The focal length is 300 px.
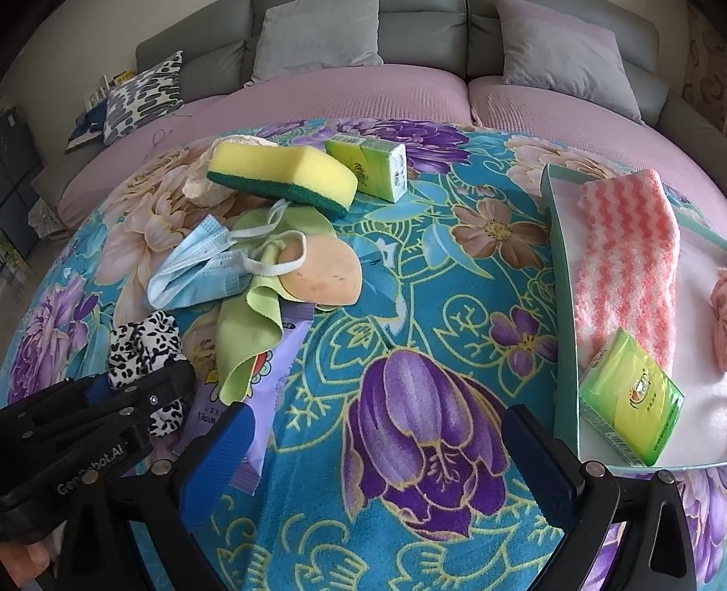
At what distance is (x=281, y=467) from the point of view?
0.122 m

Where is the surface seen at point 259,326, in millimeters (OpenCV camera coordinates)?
(-53, 15, 144)

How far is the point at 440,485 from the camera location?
0.363ft

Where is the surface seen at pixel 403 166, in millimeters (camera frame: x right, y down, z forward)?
(30, -99, 211)

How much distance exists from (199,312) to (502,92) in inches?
26.39

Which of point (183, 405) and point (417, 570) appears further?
point (183, 405)

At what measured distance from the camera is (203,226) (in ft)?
0.642

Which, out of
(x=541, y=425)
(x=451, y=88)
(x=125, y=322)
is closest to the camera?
(x=541, y=425)

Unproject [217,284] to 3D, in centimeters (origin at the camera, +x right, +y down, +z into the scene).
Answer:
(-9.5, -0.8, 17.6)

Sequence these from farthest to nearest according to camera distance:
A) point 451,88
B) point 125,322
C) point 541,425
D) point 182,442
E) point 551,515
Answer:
point 451,88
point 125,322
point 182,442
point 541,425
point 551,515

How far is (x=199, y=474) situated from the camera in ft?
0.208

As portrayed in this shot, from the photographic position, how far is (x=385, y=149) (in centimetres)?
19.6

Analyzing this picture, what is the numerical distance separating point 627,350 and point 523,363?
0.196ft

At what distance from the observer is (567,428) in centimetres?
9.8

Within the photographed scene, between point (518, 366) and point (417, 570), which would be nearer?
point (417, 570)

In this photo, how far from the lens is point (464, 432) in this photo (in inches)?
4.90

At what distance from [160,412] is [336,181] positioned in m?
0.169

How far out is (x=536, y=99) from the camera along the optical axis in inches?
16.85

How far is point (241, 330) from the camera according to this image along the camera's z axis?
0.143 m

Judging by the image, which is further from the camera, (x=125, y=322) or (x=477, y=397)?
(x=125, y=322)

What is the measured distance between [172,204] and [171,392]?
9.85 inches

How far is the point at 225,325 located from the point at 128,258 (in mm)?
204

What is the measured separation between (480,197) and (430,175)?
5.2 cm
